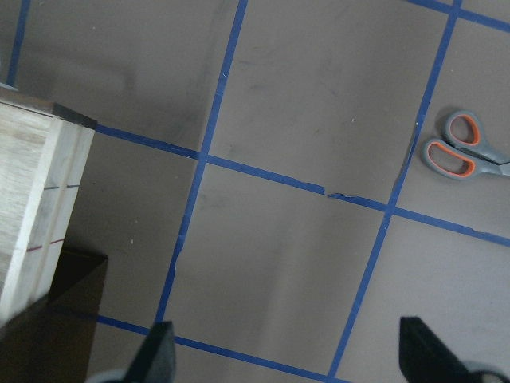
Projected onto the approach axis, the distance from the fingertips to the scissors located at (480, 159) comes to 29.0 centimetres.
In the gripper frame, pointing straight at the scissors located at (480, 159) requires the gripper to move up.
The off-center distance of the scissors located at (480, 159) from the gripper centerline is 25.2 centimetres right.
